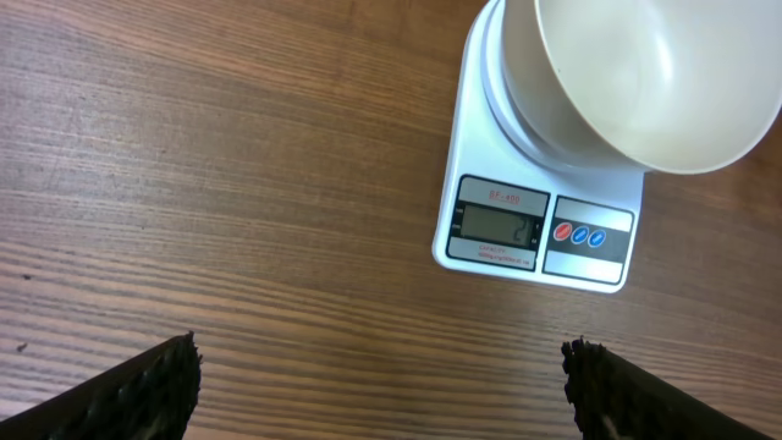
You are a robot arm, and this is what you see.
Measured sideways from the fingers, the position of the scale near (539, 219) is 100mm to the right.
The approach-axis offset between the TCP and the scale is 172mm.
